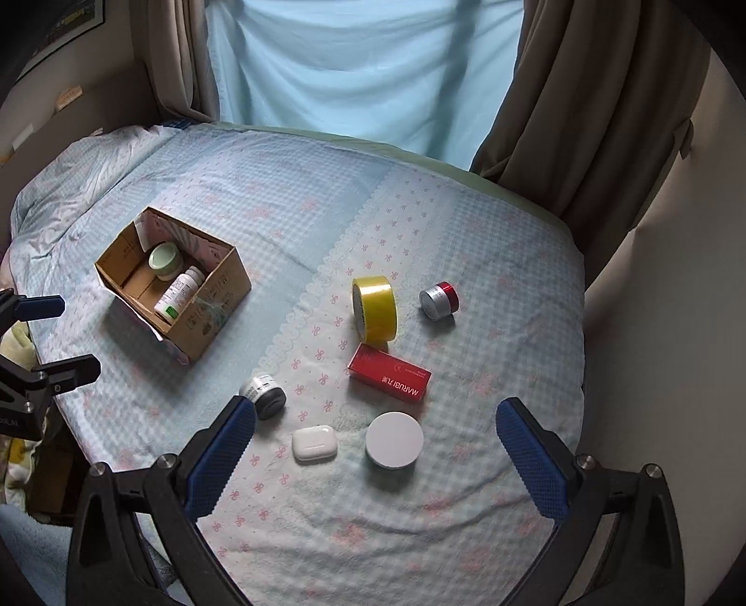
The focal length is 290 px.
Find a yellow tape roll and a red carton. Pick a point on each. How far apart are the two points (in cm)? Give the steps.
Yellow tape roll: pixel (374, 306), depth ~ 35.7 cm
Red carton: pixel (387, 373), depth ~ 36.2 cm
Difference across the image ~ 8.8 cm
Depth difference = 36.2 - 35.7 = 0.5 cm
Total distance = sqrt(difference across the image**2 + depth difference**2) = sqrt(8.8**2 + 0.5**2) = 8.8 cm
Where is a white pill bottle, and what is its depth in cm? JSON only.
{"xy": [175, 299], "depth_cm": 39.3}
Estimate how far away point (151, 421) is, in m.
0.32
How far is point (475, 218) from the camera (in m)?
0.57
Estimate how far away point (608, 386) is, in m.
0.48
